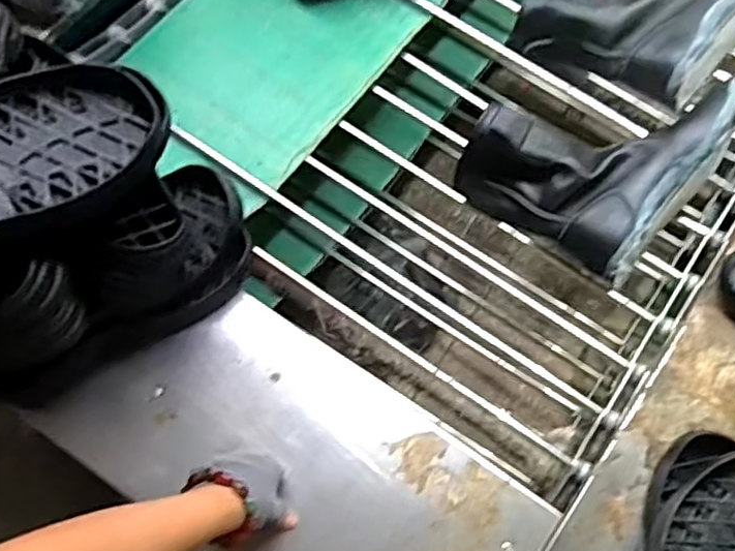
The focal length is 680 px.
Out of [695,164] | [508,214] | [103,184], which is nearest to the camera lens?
[103,184]

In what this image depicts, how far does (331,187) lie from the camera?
1240mm

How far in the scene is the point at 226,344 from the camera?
76.8cm

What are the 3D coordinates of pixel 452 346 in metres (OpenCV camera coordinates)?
(0.200, 0.167, 1.509)

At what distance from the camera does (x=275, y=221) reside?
3.849ft

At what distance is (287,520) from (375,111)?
0.83 meters

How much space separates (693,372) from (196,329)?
556 millimetres

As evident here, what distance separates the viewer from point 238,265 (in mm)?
786

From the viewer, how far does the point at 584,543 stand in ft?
2.13

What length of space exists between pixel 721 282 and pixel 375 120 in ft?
2.41

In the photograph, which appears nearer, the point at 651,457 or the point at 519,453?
the point at 651,457

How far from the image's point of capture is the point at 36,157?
2.061 feet

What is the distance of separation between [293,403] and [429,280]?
79.8cm

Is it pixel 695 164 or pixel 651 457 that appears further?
pixel 695 164

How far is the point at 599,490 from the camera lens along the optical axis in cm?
66.8

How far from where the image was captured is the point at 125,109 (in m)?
0.65

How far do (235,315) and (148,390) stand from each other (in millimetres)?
121

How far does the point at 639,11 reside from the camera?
891 mm

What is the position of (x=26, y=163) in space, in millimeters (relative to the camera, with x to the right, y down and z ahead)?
(-278, -88, 624)

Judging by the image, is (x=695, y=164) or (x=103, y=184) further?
(x=695, y=164)

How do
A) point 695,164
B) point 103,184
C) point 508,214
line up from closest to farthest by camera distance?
point 103,184
point 695,164
point 508,214

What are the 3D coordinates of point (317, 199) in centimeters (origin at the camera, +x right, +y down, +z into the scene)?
(-7.6, -12.6, 122.7)

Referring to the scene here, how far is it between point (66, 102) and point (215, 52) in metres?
0.40
